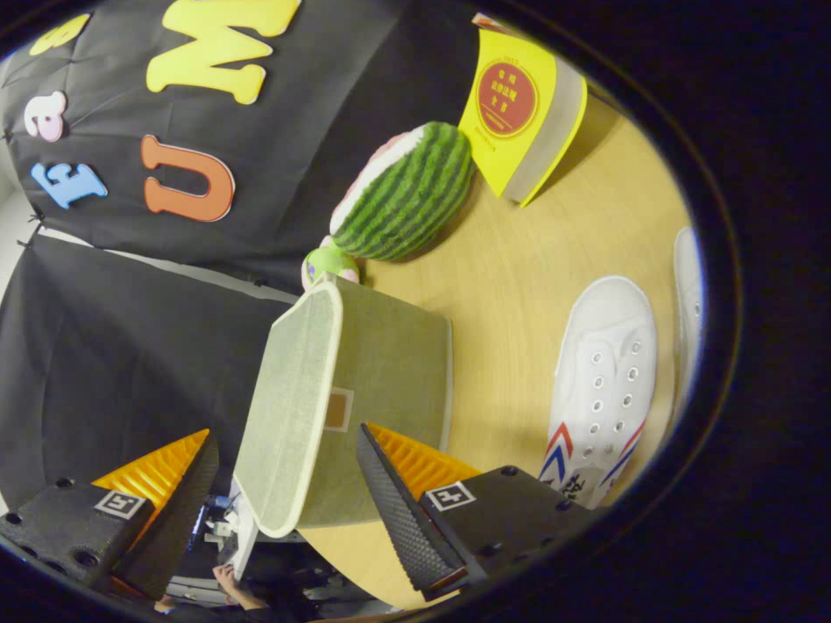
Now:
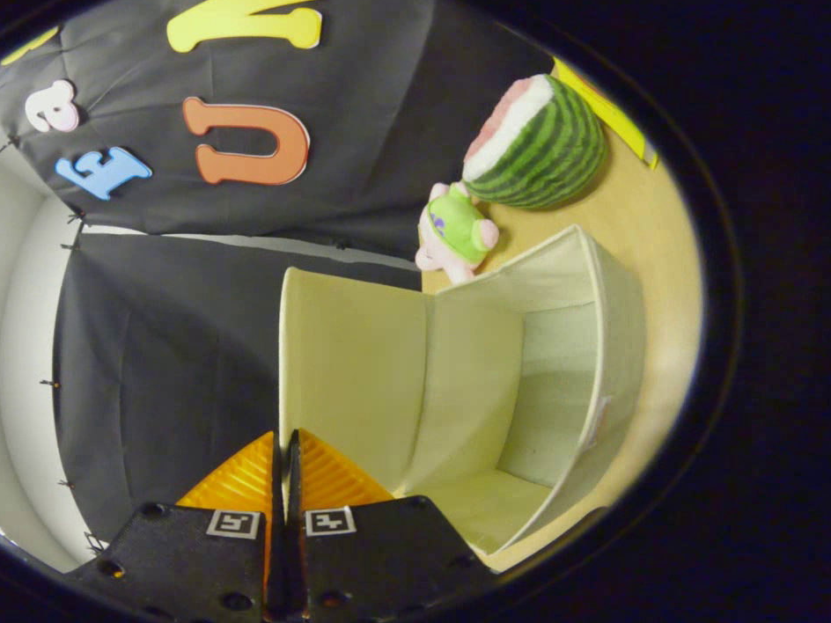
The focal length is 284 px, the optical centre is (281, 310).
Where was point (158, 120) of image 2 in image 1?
[121, 149]
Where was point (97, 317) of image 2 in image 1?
[37, 314]
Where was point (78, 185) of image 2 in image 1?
[46, 190]
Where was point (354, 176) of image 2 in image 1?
[268, 222]
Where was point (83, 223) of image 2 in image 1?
[40, 224]
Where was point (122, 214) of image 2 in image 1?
[75, 224]
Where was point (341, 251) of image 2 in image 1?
[256, 287]
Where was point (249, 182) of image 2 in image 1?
[183, 216]
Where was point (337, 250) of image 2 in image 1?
[253, 286]
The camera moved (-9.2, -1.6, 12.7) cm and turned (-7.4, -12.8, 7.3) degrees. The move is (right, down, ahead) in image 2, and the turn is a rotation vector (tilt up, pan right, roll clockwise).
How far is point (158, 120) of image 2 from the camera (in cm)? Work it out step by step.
Match in image 1: (121, 149)
Lens distortion: too large to triangulate
Depth by eye ≈ 49.3 cm
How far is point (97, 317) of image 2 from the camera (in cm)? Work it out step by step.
Match in image 1: (37, 314)
Lens distortion: too large to triangulate
Depth by eye ≈ 93.8 cm
